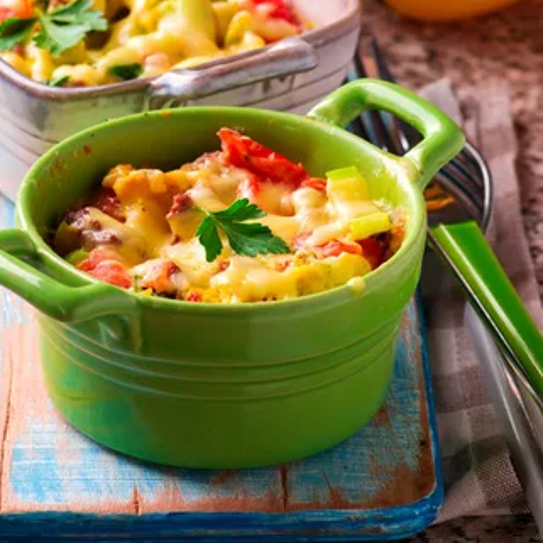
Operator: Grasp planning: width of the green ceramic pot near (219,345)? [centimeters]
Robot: 9.8 centimeters
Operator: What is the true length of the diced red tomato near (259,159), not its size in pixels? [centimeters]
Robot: 2.7 centimeters
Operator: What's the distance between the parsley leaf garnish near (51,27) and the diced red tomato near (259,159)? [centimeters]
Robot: 12.0 centimeters
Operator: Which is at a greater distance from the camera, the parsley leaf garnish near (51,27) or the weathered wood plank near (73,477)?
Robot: the parsley leaf garnish
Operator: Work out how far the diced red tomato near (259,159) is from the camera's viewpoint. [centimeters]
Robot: 65.8 centimeters
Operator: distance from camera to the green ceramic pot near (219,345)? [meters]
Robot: 0.599 meters
